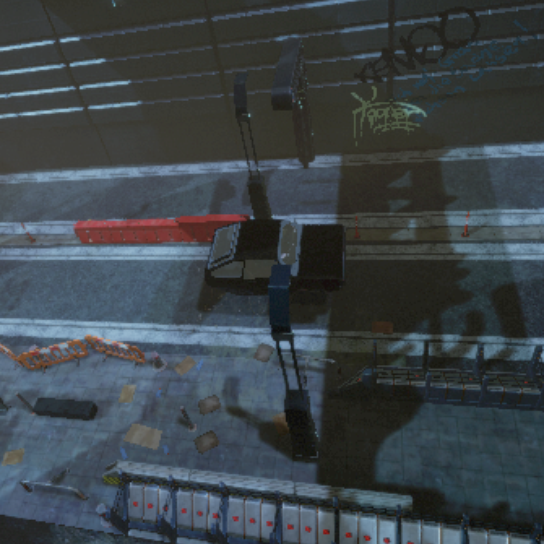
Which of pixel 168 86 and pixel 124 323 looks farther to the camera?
pixel 168 86

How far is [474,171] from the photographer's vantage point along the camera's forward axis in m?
19.0

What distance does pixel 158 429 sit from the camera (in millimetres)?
13760

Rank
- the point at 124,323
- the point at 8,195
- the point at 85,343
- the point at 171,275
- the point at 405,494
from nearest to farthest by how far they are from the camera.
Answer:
the point at 405,494 → the point at 85,343 → the point at 124,323 → the point at 171,275 → the point at 8,195

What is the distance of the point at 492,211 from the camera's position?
57.6ft

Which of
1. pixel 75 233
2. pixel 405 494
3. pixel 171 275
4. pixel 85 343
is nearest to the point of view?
pixel 405 494

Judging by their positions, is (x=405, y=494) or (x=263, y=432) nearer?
(x=405, y=494)

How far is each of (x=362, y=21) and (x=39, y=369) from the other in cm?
1511

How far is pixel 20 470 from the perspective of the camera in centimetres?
1343

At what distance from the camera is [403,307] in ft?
50.6

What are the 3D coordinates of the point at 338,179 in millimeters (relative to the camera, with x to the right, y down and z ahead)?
(2411, -3528, 19861)

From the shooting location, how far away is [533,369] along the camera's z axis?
13.1 metres

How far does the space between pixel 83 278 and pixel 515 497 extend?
1427 centimetres

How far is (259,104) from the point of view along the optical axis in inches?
769

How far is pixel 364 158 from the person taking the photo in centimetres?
2052

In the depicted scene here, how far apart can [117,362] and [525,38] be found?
16.1 metres

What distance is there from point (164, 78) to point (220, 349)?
35.1 feet

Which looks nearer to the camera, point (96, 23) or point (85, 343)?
point (85, 343)

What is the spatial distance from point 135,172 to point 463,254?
13692 mm

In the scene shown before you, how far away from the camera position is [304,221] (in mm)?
18534

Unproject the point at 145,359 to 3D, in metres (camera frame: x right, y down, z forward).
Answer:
(-3.74, 2.53, 14.91)

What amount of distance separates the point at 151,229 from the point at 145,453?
8177mm

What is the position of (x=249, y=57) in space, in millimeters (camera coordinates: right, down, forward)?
(-877, -7625, 18199)
